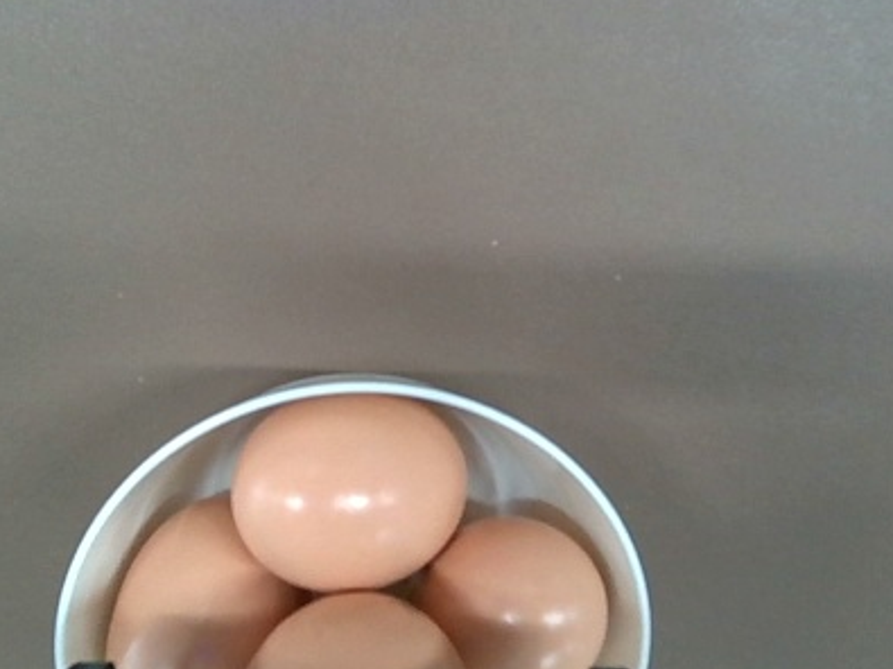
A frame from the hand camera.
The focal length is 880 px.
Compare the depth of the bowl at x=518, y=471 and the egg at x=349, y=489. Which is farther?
the bowl

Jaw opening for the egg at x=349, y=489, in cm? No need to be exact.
about 5 cm

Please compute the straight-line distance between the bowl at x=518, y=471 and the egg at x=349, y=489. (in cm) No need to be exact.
about 5 cm

